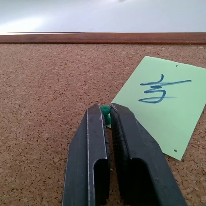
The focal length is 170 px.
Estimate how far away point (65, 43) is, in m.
0.184
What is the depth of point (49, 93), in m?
0.135
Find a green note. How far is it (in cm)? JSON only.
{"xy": [165, 103], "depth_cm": 11.1}
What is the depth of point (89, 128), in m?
0.073
